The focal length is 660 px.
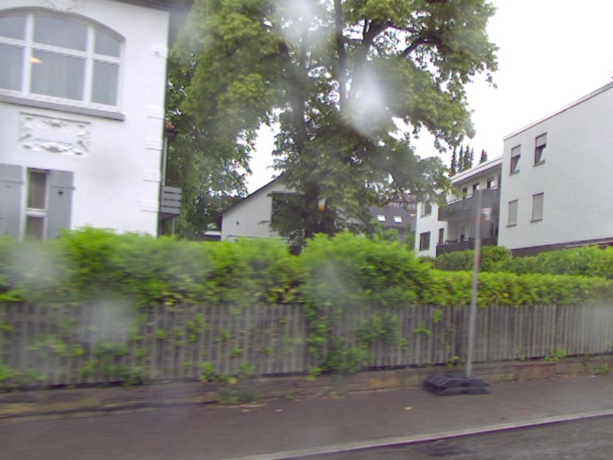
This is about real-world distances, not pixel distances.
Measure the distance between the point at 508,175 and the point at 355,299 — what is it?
29.2 metres

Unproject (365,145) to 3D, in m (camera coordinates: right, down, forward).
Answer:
(2.34, -3.18, 26.47)

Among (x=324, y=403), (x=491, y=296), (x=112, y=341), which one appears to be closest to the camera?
(x=112, y=341)

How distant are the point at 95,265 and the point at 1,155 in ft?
29.9

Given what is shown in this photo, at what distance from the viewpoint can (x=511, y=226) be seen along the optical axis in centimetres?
3481

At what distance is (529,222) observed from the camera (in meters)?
32.8

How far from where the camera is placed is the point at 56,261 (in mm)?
6698

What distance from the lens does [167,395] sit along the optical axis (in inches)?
279

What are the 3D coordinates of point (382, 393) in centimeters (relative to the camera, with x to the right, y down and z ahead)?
(99, 205, 849)

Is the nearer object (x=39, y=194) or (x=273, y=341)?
(x=273, y=341)

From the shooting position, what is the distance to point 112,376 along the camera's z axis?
22.9 feet

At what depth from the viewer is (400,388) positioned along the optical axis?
8643 millimetres

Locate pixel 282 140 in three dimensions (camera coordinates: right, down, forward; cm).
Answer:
(-98, -350, 2767)

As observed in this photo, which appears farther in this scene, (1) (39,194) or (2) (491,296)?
(1) (39,194)

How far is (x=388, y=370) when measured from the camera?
8.67 metres

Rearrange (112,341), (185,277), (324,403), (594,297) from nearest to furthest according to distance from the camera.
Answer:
1. (112,341)
2. (185,277)
3. (324,403)
4. (594,297)

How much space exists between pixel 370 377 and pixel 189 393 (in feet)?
8.13

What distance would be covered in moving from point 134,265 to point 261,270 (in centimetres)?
156

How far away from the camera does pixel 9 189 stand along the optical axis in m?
14.5

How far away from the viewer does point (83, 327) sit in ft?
22.2

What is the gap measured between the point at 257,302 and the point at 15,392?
2752mm

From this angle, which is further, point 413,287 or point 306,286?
point 413,287

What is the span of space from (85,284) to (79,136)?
9212mm
